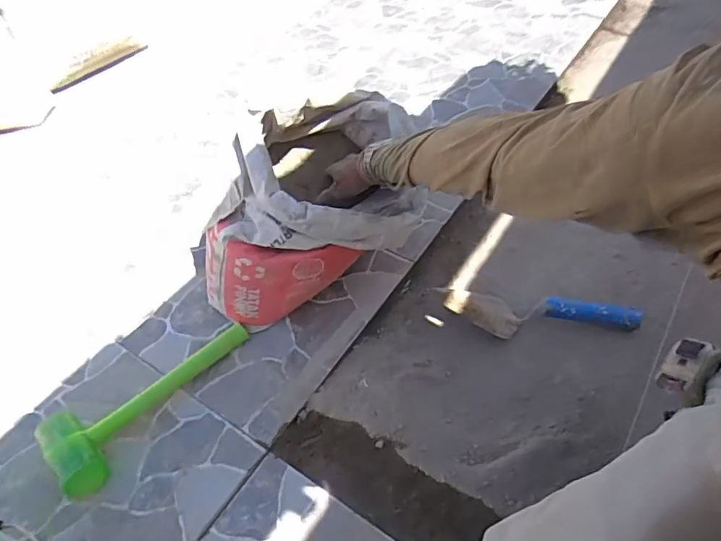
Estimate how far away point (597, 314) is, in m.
0.79
